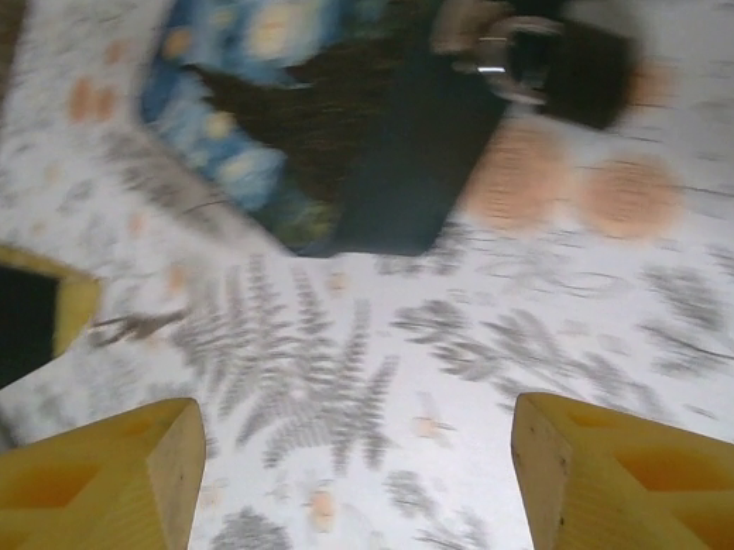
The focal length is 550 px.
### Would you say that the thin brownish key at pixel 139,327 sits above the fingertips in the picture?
Yes.

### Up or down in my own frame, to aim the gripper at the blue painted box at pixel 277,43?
Up.

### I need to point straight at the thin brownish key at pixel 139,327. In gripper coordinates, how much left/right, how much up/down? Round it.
Left 13 cm; down 14 cm.

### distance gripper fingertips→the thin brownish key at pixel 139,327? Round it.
29 cm.

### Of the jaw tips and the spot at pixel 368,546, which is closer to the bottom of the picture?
The spot at pixel 368,546.

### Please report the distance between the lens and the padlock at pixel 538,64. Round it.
18 cm.

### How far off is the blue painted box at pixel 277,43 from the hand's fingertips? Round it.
13 cm.

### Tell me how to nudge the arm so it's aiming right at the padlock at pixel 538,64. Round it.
Right 6 cm; up 4 cm.

